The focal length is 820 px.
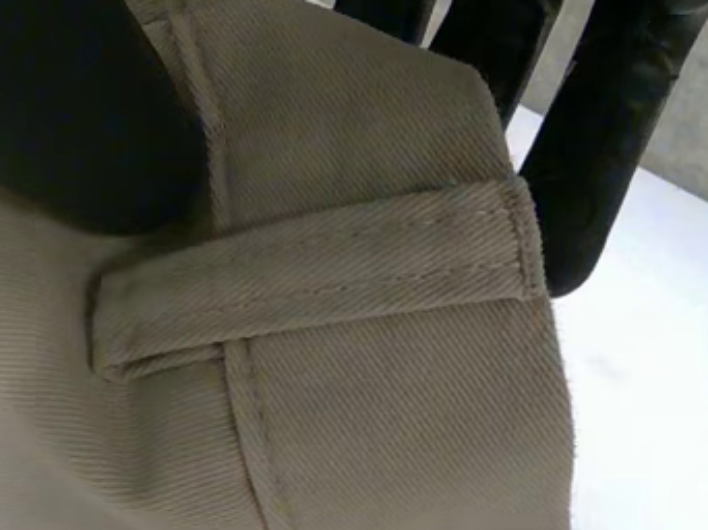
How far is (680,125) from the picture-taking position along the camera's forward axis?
0.612 meters

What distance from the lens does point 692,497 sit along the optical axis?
38.0 centimetres

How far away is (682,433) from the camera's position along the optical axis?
408 millimetres

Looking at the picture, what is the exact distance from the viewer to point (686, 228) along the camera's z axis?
22.44 inches
